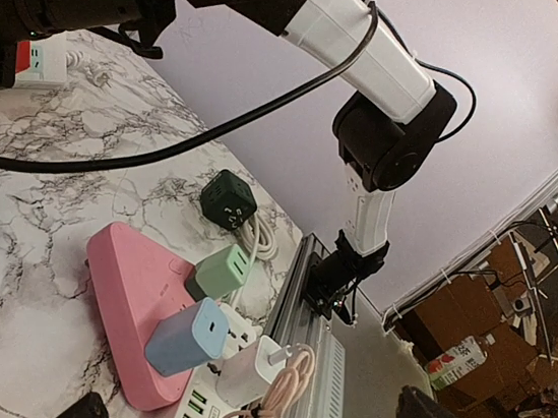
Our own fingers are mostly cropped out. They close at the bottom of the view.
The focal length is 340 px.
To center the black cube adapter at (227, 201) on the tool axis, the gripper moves 3.2 cm to the left and 6.2 cm down.
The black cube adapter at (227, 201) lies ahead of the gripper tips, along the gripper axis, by 37.2 cm.
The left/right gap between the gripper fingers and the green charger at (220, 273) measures 2.5 cm to the left.
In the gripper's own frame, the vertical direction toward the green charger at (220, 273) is down.
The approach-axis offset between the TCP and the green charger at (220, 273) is 16.9 cm.
